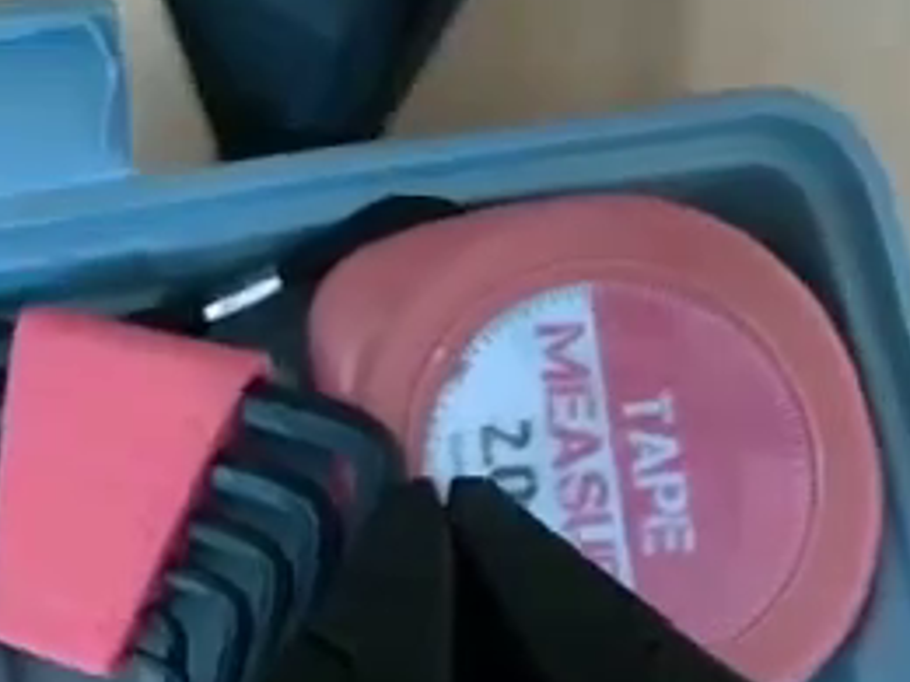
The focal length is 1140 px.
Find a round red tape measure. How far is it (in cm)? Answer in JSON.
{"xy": [579, 337], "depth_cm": 11.7}
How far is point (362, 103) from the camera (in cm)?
12.3
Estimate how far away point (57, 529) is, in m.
0.11
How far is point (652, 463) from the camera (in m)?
0.12
